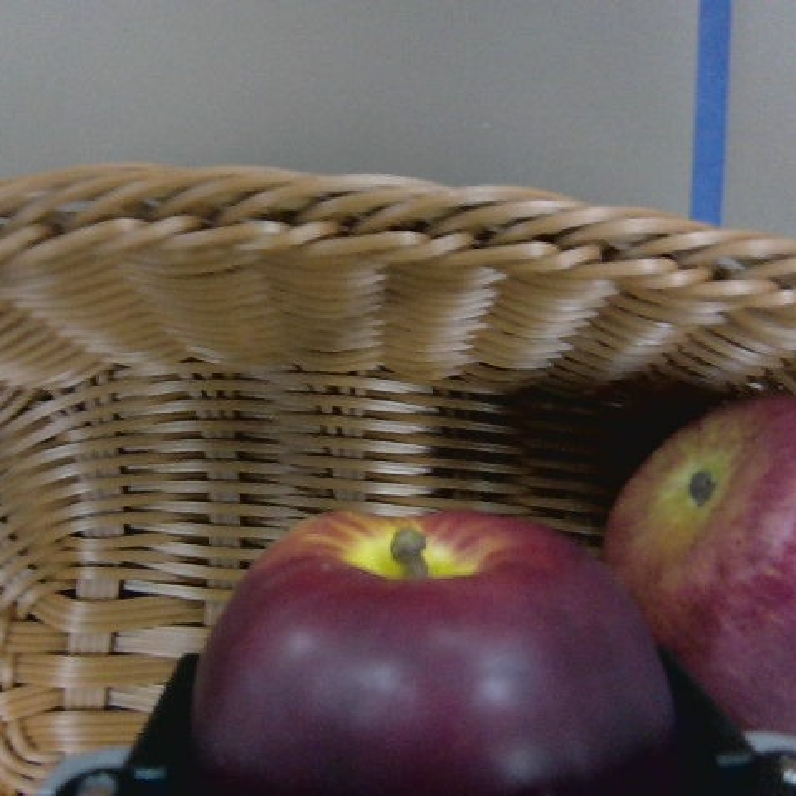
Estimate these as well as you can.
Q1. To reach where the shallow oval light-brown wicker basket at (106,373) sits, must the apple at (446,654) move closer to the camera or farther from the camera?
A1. farther

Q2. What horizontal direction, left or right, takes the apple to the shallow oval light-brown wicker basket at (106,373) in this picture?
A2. left

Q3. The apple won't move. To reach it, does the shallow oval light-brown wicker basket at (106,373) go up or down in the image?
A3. down

